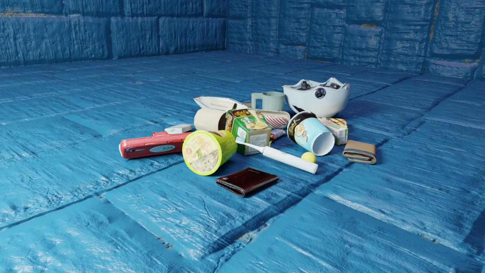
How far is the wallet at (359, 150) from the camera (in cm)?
99.8
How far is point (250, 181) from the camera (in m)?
0.81
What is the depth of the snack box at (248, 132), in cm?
100.9
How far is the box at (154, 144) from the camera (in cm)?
96.6
